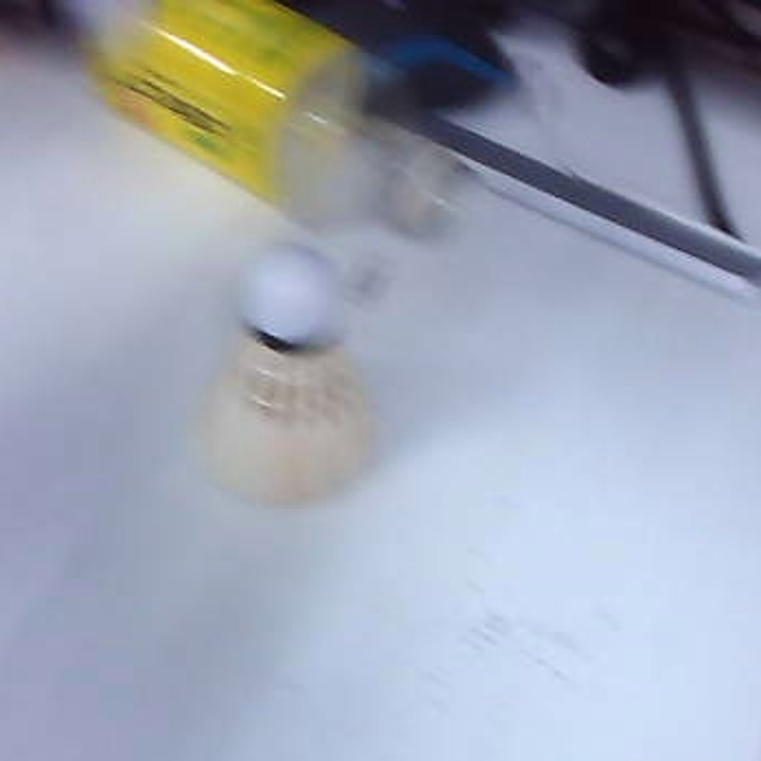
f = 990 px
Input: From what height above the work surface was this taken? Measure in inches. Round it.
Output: ~12 inches
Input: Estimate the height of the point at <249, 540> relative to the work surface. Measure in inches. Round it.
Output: ~0 inches
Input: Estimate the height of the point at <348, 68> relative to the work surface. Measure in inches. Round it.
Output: ~2 inches
